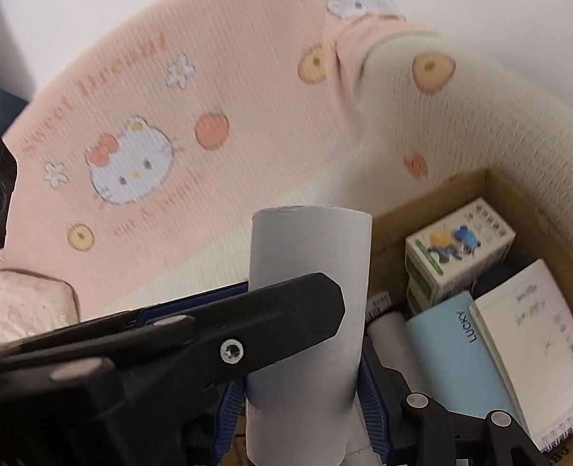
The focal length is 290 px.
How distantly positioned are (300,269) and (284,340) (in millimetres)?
27

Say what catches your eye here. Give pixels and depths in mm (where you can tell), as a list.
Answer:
- pink-and-cream cartoon-cat blanket (200, 102): 424 mm
- open cardboard box (549, 236)

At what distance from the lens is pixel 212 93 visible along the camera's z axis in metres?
0.418

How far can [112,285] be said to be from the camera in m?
0.510

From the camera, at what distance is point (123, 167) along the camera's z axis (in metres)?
0.448

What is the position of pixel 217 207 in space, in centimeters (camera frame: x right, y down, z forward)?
(-12.2, -4.6, 51.3)

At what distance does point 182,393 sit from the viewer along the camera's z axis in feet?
0.165

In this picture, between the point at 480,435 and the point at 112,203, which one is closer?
the point at 480,435

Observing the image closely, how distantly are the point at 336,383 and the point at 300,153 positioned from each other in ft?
1.441

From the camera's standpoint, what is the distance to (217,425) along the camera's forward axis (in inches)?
2.69

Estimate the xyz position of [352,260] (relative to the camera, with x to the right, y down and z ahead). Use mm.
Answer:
(22, 9, 96)

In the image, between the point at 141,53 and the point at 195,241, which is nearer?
the point at 141,53

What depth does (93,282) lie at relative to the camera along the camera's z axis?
515 mm

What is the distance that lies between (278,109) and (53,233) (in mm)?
500

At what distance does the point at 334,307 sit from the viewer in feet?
0.284

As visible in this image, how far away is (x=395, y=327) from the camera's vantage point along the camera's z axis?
0.799ft

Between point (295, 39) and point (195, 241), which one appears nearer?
point (295, 39)

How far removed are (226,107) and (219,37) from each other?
119mm
